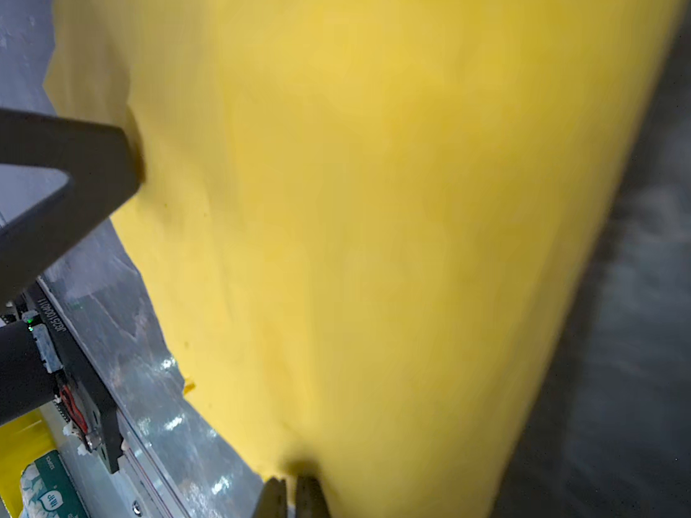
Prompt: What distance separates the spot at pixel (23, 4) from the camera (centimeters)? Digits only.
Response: 13.8

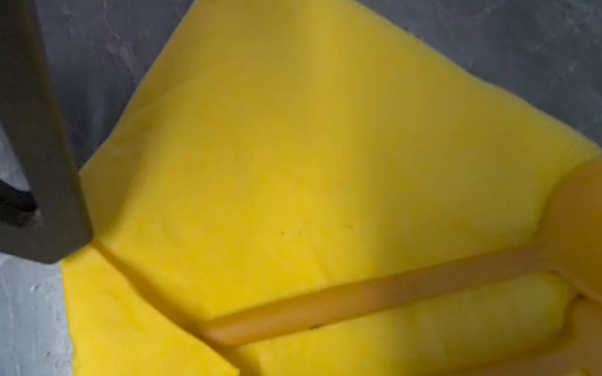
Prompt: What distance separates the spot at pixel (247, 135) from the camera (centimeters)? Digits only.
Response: 11.5

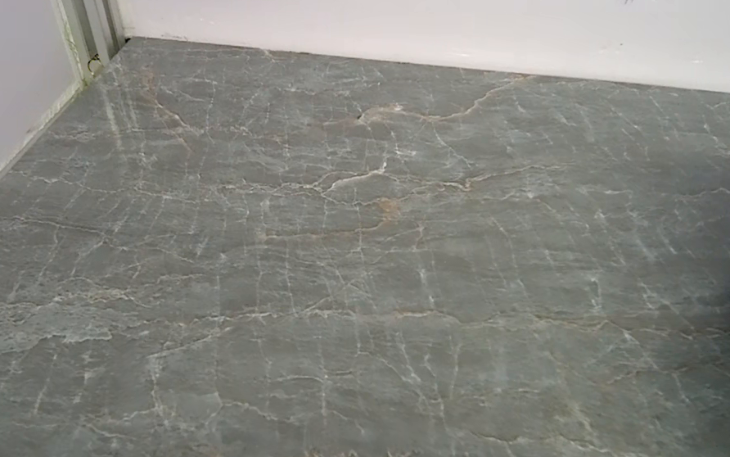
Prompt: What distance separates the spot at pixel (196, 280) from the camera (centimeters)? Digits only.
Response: 25.3

